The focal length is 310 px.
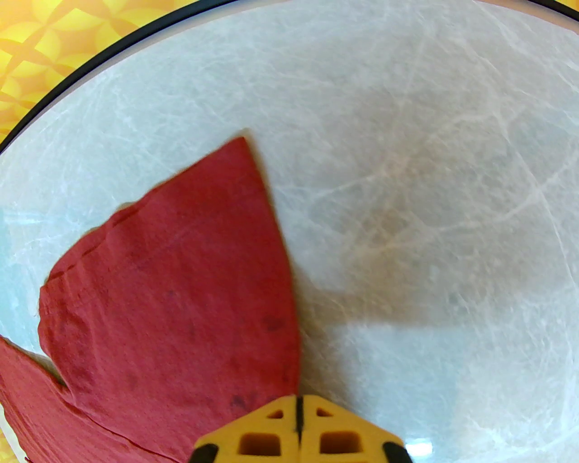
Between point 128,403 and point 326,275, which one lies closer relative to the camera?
point 326,275

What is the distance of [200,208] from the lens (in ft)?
0.420

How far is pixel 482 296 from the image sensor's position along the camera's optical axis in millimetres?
105

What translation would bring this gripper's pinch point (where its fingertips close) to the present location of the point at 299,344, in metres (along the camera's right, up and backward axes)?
(0.001, 0.009, -0.032)

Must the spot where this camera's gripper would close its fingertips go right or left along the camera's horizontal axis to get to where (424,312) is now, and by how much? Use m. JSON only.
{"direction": "right", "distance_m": 0.050}

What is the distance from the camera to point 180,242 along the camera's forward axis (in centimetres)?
13.1

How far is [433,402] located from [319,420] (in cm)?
7.0

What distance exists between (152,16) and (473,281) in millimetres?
234

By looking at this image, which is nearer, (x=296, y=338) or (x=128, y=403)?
(x=296, y=338)

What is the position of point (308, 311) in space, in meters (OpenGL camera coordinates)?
(0.007, -0.026, -0.121)

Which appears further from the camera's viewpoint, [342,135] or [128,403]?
[128,403]

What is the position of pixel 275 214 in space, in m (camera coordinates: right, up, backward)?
(-0.006, 0.013, -0.123)

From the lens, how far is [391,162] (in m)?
0.112

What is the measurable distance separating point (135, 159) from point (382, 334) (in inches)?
5.72

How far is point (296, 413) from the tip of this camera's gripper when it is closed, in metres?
0.015

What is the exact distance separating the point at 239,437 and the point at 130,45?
0.732 ft

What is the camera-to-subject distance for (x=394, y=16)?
10.8cm

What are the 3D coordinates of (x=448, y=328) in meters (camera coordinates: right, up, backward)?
(0.064, -0.033, -0.108)

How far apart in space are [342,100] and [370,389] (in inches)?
4.83

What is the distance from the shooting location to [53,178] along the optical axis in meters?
0.158

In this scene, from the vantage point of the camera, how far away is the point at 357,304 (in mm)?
116

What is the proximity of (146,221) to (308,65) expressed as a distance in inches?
4.15

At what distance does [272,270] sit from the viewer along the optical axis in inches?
4.80

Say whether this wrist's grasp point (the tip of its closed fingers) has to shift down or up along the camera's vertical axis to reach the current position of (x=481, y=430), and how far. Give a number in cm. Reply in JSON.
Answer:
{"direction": "down", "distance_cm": 4.1}

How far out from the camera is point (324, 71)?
0.382ft
